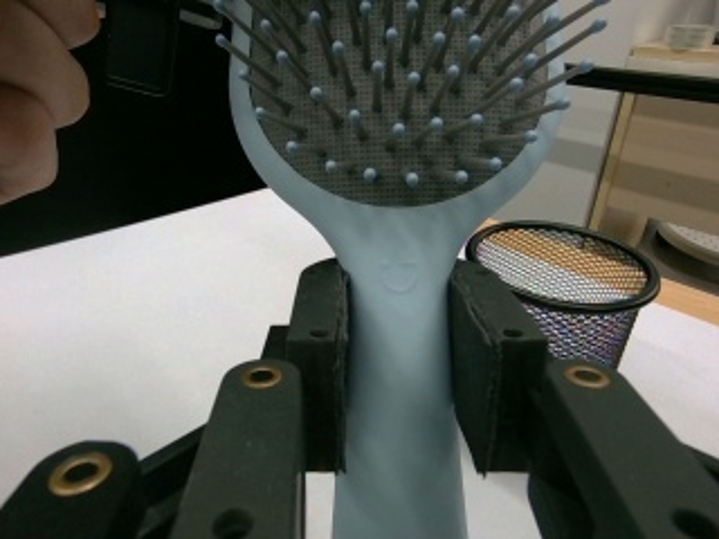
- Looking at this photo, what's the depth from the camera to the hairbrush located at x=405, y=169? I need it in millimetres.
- Approximately 95 millimetres
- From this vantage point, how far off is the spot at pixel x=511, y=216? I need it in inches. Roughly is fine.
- Approximately 63 inches
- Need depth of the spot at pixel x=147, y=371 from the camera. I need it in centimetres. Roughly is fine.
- Approximately 30 centimetres
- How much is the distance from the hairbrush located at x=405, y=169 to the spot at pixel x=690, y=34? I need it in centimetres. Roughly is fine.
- Approximately 138 centimetres
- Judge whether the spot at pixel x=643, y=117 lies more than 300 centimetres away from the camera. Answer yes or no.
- No
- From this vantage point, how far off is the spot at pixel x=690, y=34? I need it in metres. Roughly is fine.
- Approximately 1.13 metres
